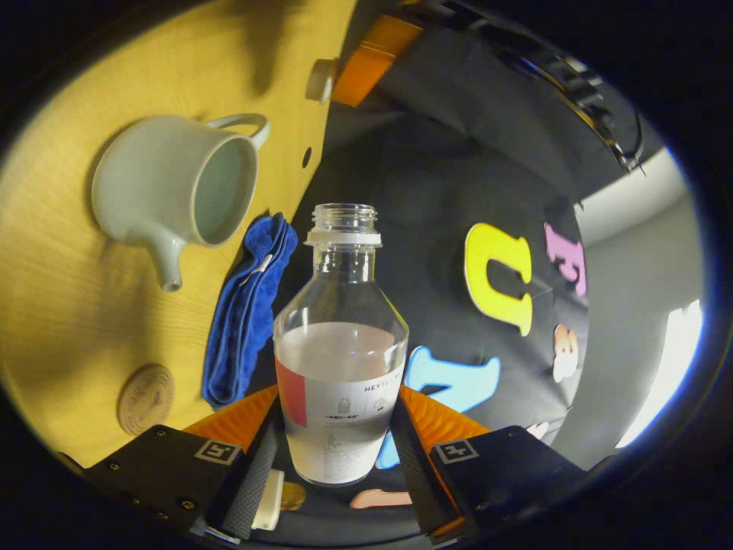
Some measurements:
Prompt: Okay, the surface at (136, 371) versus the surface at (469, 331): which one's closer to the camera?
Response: surface at (136, 371)

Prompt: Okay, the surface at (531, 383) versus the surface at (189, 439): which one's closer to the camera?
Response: surface at (189, 439)

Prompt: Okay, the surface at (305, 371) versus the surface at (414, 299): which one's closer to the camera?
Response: surface at (305, 371)

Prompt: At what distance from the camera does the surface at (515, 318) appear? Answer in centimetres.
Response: 56.8

